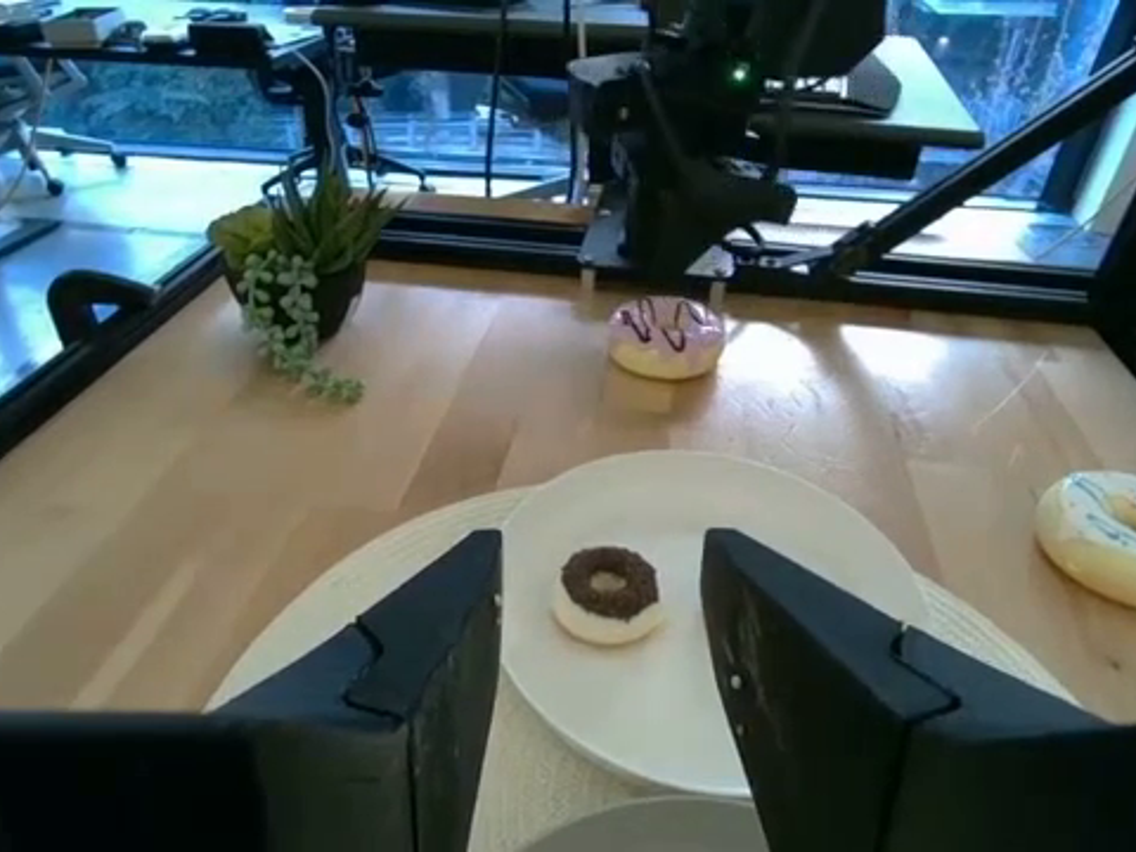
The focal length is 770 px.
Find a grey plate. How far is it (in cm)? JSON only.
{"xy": [678, 817], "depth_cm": 25.9}
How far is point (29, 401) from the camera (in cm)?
47.2
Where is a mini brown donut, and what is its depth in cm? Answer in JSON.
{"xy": [609, 614], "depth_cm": 32.9}
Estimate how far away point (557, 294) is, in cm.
63.2
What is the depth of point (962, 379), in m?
0.539
